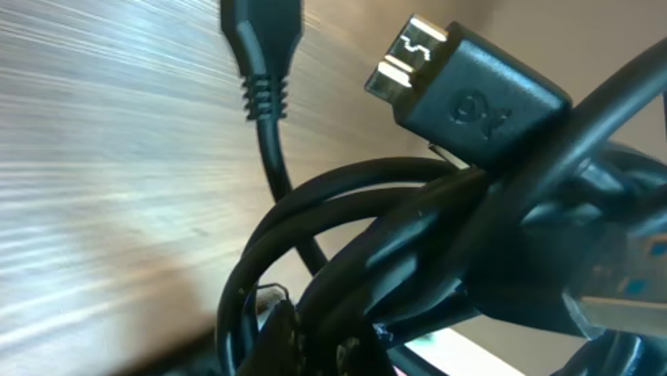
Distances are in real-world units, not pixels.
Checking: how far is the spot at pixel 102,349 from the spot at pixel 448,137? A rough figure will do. 37 cm.
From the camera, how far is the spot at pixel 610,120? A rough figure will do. 8 cm.
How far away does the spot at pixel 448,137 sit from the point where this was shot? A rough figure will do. 9 cm.
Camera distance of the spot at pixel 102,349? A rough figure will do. 36 cm.
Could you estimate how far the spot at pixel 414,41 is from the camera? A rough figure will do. 8 cm.
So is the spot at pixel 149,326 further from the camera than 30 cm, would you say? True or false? True.
